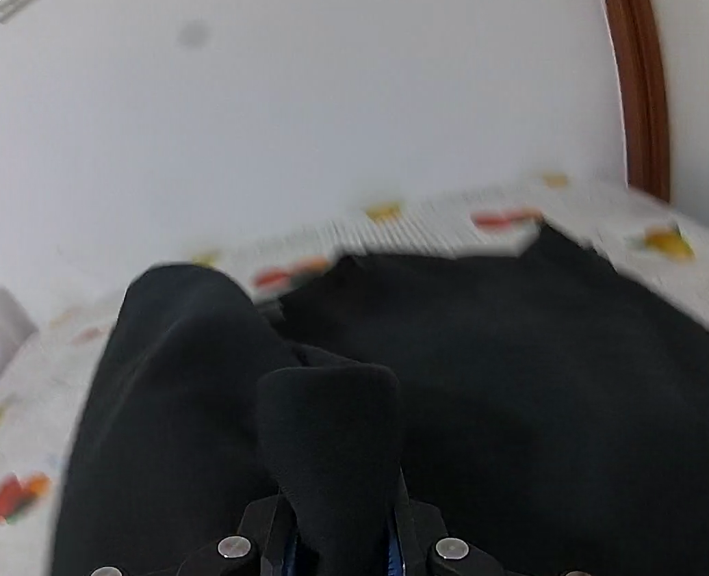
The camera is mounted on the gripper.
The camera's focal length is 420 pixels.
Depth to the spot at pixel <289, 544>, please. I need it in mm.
The depth is 78 mm.
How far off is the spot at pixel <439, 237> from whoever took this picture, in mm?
About 428 mm from the camera.
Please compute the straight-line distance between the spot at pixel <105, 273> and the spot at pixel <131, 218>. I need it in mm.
approx 95 mm
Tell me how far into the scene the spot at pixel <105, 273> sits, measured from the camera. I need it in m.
About 0.536 m from the camera.
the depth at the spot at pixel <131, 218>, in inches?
About 20.1 in.
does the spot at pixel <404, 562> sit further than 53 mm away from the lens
yep
